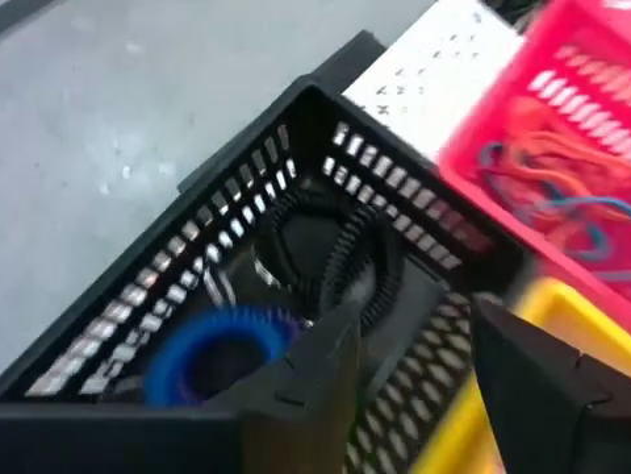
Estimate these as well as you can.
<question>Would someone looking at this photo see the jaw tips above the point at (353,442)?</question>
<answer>Yes.</answer>
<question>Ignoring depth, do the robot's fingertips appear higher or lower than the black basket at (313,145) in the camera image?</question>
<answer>The robot's fingertips are lower in the camera image.</answer>
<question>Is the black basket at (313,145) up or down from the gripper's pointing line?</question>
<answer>It's up in the gripper's frame.</answer>
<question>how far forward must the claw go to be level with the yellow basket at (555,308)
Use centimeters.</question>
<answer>4.0 centimeters.</answer>
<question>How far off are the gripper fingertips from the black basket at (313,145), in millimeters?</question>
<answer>Distance is 95 millimeters.</answer>
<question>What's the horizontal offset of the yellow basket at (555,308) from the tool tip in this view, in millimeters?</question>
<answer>About 54 millimeters to the right, I think.</answer>
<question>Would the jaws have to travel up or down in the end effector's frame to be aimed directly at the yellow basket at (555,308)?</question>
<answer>Move the gripper down.</answer>
